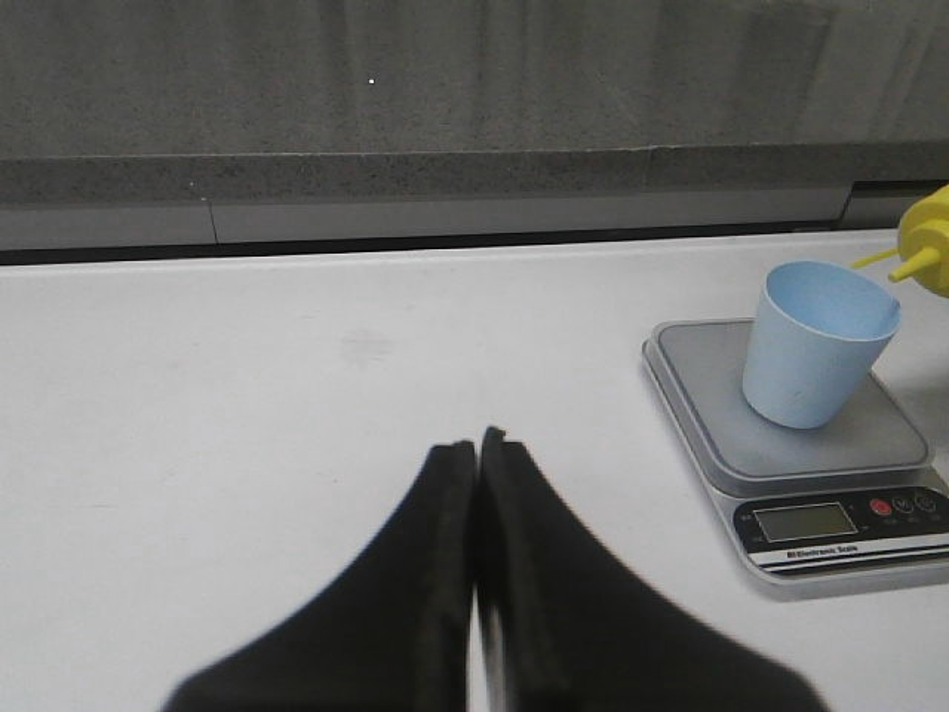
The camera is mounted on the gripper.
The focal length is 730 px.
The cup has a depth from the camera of 40.9 cm.
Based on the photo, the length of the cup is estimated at 10.1 cm.
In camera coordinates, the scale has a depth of 42.5 cm.
